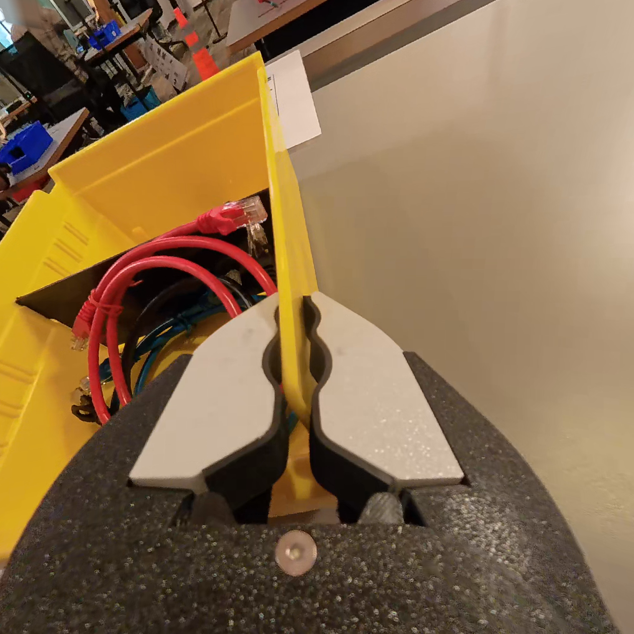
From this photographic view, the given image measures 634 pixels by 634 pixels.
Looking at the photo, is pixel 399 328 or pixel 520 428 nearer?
pixel 520 428

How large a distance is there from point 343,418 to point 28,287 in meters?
0.270

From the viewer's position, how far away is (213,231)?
0.191 meters

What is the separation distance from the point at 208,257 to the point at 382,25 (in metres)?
0.457

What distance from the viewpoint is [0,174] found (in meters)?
1.559

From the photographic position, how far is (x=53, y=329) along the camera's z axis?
0.235 metres

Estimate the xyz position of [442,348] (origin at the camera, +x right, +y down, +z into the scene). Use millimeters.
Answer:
(68, 18, 187)

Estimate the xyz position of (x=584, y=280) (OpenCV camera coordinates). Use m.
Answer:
(0.136, -0.018, 0.181)

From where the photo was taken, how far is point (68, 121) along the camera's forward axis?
2040 mm

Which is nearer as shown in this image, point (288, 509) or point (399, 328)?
point (288, 509)

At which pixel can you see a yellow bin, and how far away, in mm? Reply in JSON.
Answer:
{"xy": [6, 399], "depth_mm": 192}

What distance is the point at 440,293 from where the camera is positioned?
0.675 ft

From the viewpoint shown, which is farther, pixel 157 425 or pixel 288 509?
pixel 288 509

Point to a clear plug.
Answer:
(244, 211)

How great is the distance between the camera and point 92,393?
0.635ft

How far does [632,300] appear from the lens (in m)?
0.168

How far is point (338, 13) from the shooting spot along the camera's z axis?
1.424m

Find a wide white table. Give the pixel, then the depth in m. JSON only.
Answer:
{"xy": [505, 270], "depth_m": 0.200}

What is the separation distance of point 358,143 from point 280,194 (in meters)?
0.214

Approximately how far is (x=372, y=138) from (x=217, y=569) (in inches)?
13.76
